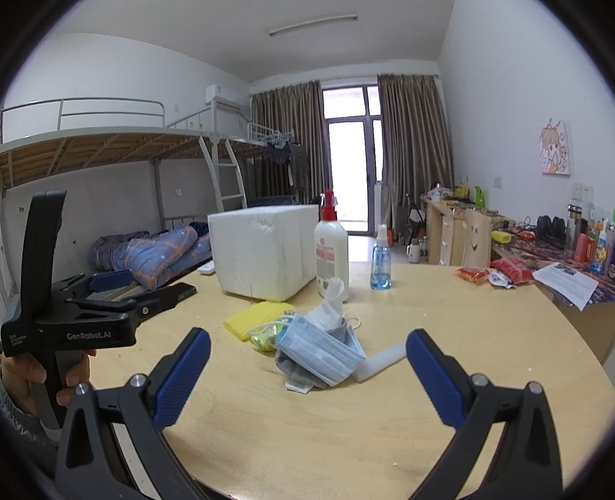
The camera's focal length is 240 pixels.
viewer distance to the spot at (373,117): 3.20 m.
more distant of the white foam strip located at (381,362) / the spot at (240,72): The spot at (240,72).
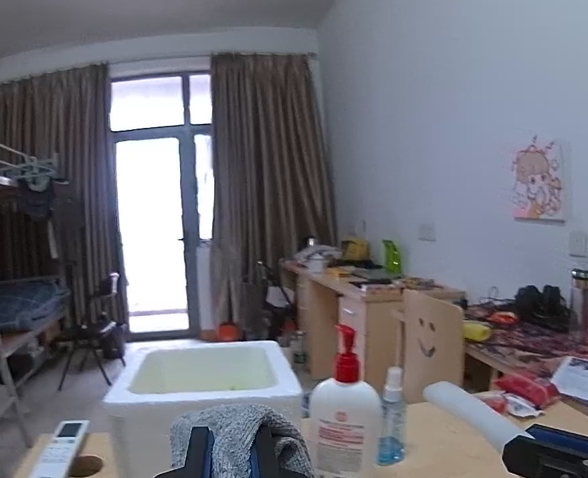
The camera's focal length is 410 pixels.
viewer distance to the white remote located at (59,455): 0.42 m.
more distant of the spot at (292,46) / the spot at (201,399): The spot at (292,46).
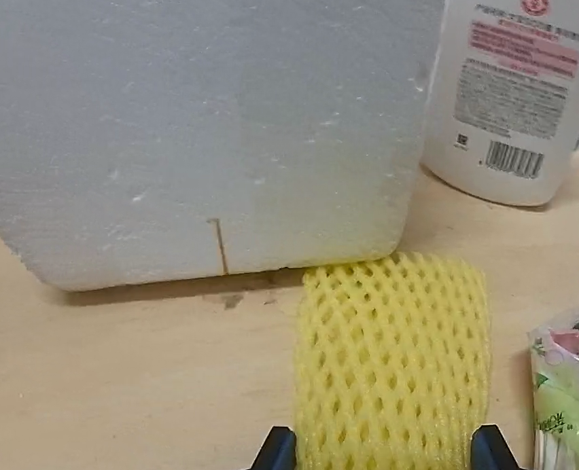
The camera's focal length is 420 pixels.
viewer distance to the spot at (128,448): 0.12 m.
more distant of the round wooden table located at (109,398) / the spot at (457,252): The spot at (457,252).
